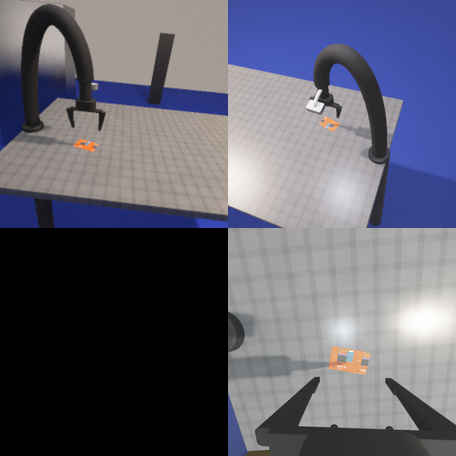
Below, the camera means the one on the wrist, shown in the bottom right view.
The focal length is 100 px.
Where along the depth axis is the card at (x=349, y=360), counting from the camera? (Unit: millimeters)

It's roughly 219 mm from the lens.

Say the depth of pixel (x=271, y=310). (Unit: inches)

About 7.9 in from the camera.

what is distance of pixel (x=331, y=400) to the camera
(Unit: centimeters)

Depth: 23.9 cm.

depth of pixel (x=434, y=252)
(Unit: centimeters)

About 18.1 cm.

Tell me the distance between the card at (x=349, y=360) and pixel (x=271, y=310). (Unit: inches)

Somewhere around 7.6 in.

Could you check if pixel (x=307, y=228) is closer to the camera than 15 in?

yes

